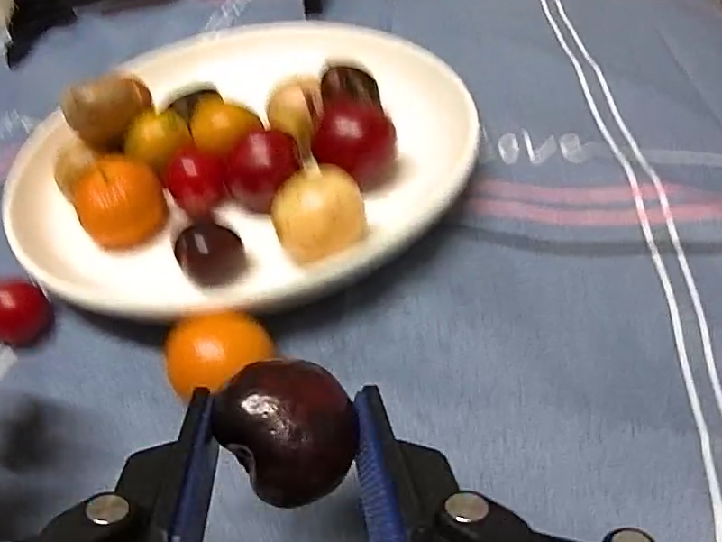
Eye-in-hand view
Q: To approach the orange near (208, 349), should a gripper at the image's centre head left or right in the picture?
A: Left.
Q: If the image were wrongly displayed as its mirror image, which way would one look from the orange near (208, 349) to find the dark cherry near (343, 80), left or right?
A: Left.
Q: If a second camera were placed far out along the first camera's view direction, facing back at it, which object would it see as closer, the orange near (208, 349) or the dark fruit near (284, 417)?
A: The orange.
